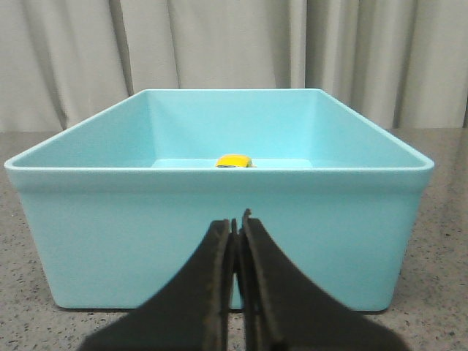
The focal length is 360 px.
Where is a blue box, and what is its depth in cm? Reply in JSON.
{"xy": [122, 191], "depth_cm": 19.5}
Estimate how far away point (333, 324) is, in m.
0.061
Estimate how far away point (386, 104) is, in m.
0.686
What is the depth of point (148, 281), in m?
0.220
